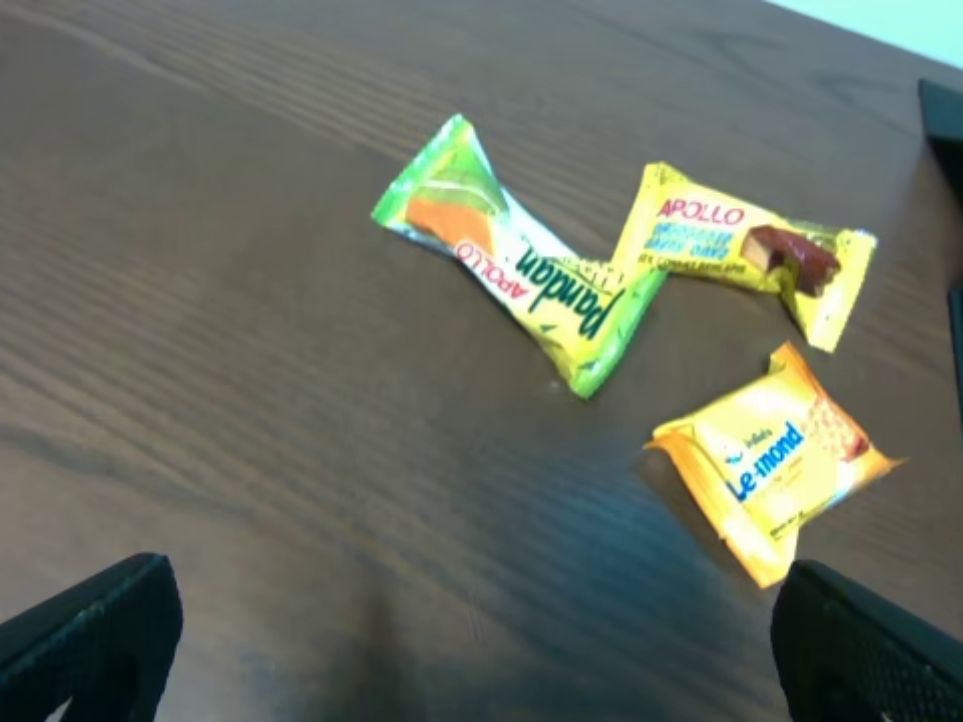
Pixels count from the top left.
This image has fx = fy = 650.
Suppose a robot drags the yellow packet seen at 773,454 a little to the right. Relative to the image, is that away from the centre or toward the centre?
Away from the centre.

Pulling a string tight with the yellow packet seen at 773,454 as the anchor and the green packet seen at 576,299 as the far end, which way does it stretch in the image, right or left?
Left.

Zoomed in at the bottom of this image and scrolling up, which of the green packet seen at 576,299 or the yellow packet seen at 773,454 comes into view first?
The yellow packet.

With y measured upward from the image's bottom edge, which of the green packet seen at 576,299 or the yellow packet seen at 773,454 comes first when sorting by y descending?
The green packet.

